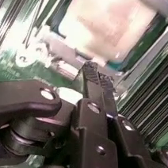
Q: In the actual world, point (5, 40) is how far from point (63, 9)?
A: 3.9 centimetres
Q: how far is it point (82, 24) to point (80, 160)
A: 10.8 centimetres
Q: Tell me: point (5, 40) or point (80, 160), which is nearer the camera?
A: point (80, 160)
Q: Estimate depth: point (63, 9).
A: 17.7 centimetres
